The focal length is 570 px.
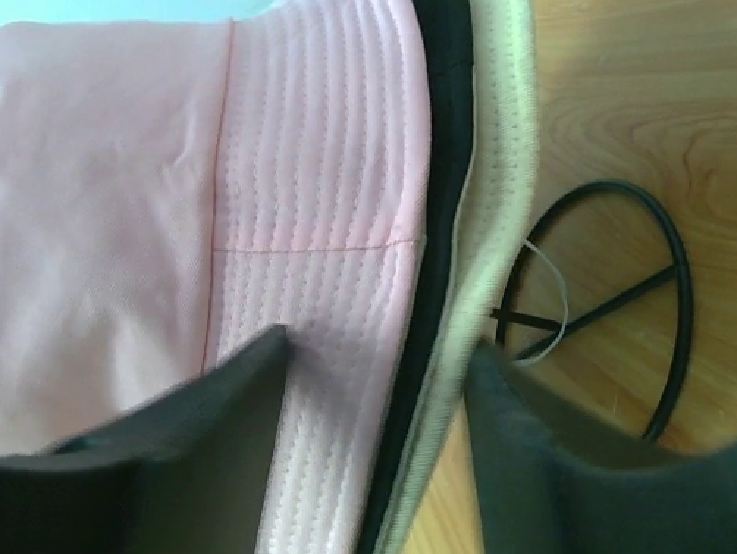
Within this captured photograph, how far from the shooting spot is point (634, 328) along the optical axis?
22.9 centimetres

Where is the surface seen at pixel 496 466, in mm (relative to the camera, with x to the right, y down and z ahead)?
(21, 30, 90)

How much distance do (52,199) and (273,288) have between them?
6.4cm

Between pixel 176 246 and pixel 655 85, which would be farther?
pixel 655 85

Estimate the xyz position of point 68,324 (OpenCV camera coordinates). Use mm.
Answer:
(-76, 12, 149)

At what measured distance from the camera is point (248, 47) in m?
0.157

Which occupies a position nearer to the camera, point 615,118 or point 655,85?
point 655,85

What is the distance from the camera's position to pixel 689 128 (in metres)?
0.220

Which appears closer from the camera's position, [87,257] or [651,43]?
[87,257]

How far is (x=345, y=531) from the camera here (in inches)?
4.96

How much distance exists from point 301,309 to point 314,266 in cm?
1.1

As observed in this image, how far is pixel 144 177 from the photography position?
0.492 ft

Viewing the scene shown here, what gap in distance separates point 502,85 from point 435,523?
318 millimetres

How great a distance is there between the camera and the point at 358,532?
126 mm

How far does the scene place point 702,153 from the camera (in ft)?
0.690

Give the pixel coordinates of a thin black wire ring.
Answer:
(681,271)

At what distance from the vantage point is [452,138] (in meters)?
0.129
